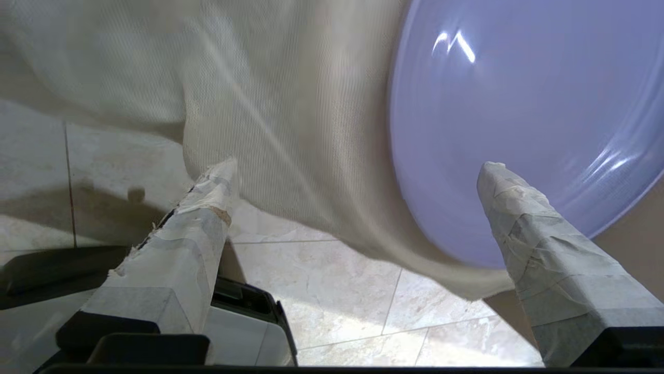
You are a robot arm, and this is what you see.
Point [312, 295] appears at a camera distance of 83.1 cm.
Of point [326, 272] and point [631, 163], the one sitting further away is point [326, 272].
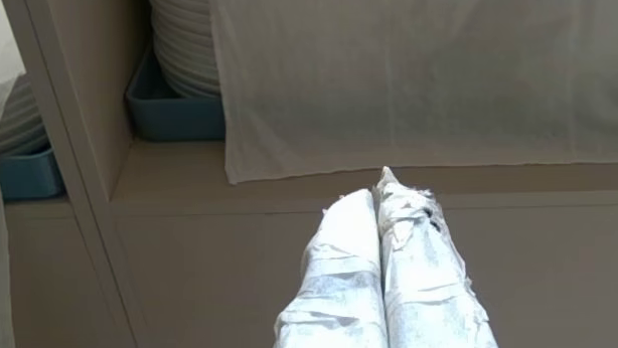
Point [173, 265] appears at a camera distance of 54.7 cm.
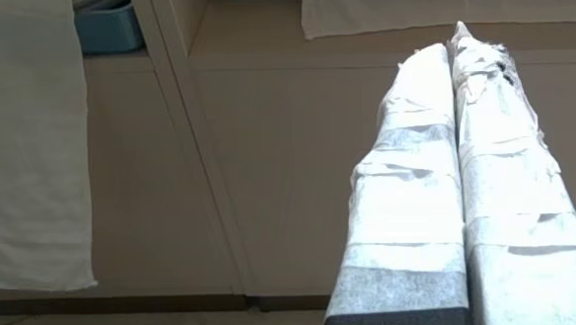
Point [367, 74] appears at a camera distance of 51.1 cm.
